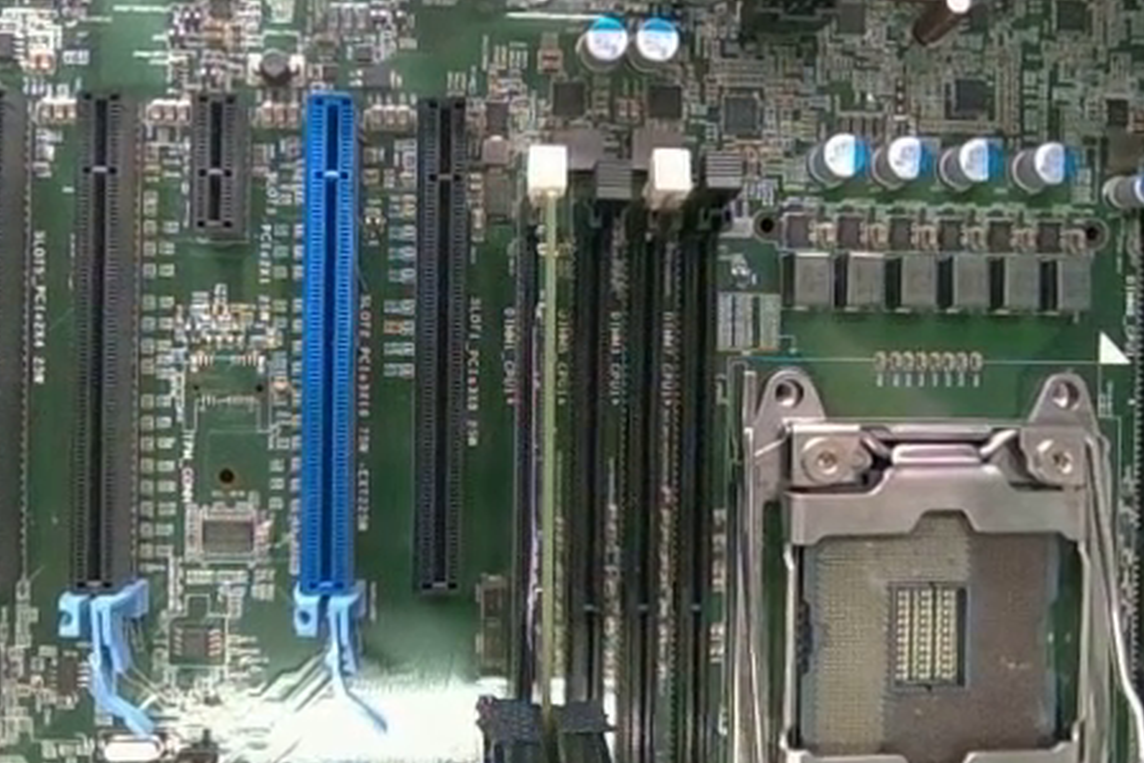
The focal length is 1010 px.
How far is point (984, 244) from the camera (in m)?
0.20
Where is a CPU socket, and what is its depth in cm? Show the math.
Location: (932, 628)
Opposite edges: (732, 627), (1124, 634)
Size in pixels = √((1124 − 732)² + (634 − 627)²) = 392 px
Physical size ≈ 7.8 cm
Distance = focal length × physical size / size in pixels = 1010 × 7.8 / 392 = 20.1 cm
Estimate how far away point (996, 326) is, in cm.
20.0
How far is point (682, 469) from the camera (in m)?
0.19
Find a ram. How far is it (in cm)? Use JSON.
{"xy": [551, 449], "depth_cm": 18.9}
